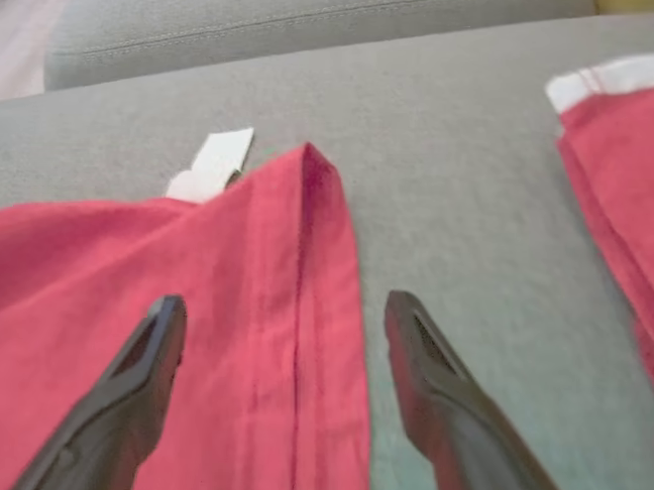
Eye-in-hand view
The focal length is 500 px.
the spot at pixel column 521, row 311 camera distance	16.8 centimeters.
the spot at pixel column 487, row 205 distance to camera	20.1 centimeters.
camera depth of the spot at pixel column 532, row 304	16.9 centimeters.
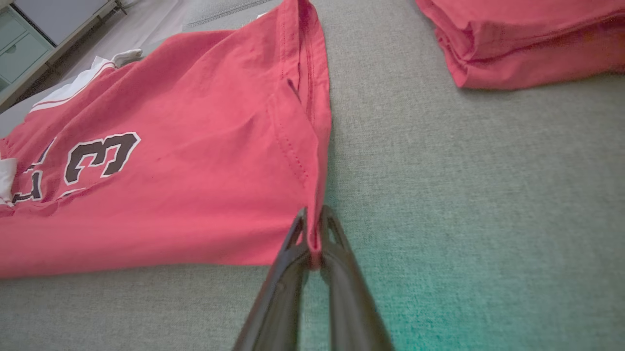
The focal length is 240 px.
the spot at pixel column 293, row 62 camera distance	18.6 centimeters.
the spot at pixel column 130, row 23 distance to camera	202.0 centimeters.
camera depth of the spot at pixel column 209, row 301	12.5 centimeters.
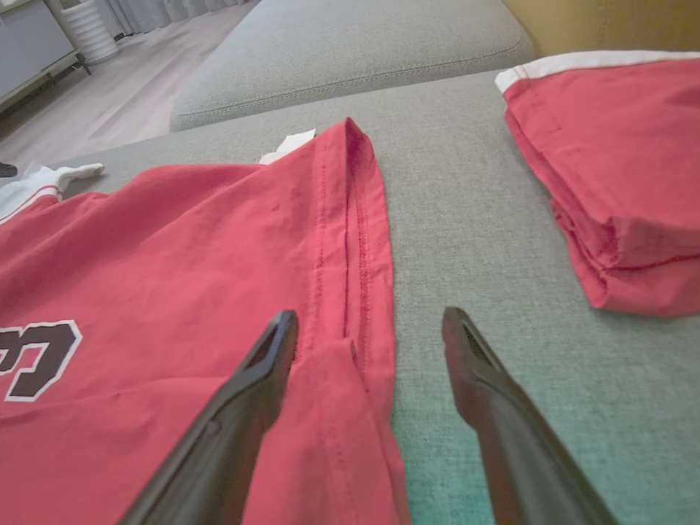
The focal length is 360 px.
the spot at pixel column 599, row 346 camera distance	12.8 centimeters.
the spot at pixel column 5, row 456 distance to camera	14.0 centimeters.
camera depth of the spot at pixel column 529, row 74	21.2 centimeters.
